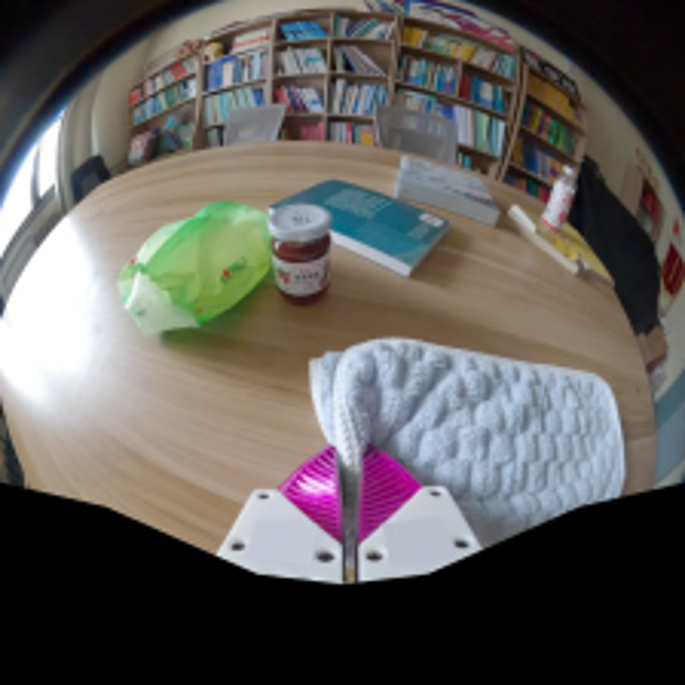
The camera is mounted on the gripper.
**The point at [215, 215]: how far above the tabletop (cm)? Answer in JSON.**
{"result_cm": 8.2}

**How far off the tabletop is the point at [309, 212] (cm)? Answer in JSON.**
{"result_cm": 9.1}

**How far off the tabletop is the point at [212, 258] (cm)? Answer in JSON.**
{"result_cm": 5.0}

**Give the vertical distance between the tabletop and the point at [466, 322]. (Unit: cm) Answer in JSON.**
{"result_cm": 0.0}

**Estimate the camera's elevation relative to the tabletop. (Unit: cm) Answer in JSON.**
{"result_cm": 20.7}

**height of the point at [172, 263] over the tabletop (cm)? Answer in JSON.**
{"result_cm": 6.7}

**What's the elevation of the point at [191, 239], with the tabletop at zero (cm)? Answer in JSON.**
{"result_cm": 7.4}

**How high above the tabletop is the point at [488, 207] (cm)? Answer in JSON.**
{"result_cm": 3.8}

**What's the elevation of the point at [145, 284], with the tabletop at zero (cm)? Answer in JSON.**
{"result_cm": 6.9}

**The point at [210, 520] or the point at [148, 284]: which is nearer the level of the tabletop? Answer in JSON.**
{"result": "point at [210, 520]"}

